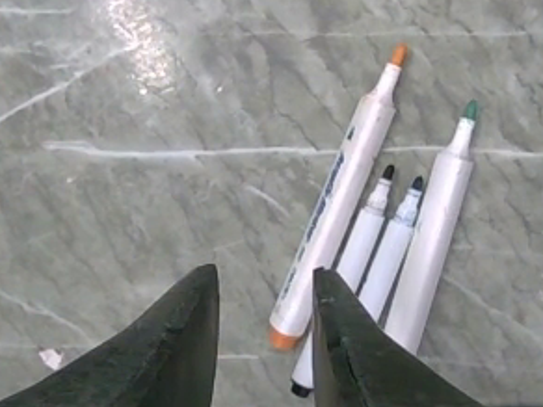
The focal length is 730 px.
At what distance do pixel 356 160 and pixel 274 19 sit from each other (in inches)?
2.24

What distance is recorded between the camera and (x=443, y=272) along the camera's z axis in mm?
255

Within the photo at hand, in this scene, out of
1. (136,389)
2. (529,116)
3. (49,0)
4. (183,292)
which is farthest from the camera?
(49,0)

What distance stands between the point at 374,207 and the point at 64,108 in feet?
0.388

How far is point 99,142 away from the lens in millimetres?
269

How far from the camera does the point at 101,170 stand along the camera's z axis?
0.885 feet

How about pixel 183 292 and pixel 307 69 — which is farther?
pixel 307 69

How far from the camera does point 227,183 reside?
263 mm

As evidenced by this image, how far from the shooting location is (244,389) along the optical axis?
0.272 metres

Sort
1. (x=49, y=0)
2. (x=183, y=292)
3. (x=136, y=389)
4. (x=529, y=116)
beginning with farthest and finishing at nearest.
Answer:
(x=49, y=0), (x=529, y=116), (x=183, y=292), (x=136, y=389)

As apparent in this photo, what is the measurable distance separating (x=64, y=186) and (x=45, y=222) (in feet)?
0.051

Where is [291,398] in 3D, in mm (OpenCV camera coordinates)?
(7, 72, 269)

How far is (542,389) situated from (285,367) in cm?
9.1

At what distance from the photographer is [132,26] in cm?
26.1

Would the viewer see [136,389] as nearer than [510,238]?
Yes

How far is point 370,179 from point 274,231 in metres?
0.039

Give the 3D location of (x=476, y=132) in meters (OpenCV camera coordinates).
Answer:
(0.070, -0.024, 0.247)

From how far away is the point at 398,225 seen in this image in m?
0.249

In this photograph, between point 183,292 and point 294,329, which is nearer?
point 183,292

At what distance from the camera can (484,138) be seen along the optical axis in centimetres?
24.7

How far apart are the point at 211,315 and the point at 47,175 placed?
0.509 feet

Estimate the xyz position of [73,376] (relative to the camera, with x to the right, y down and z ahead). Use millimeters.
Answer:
(-24, 21, 91)

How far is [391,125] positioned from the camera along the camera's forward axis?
0.252m
